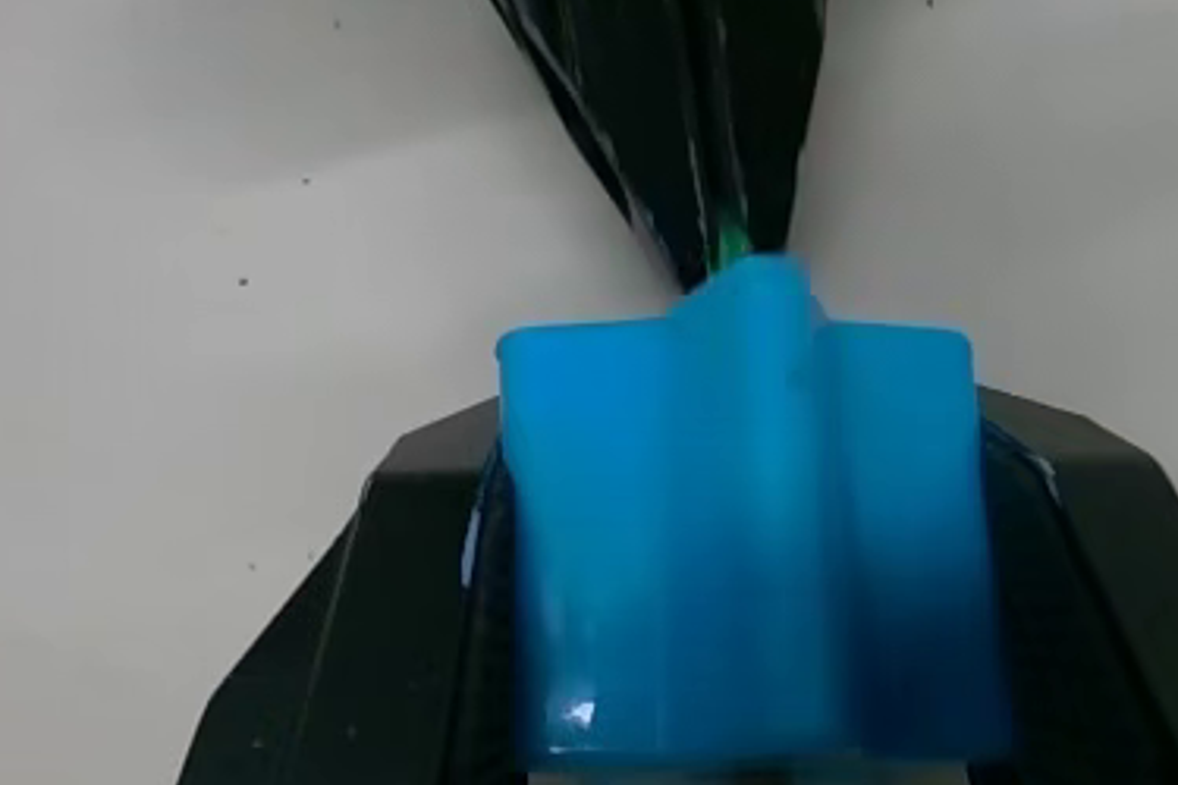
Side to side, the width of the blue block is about three centimetres.
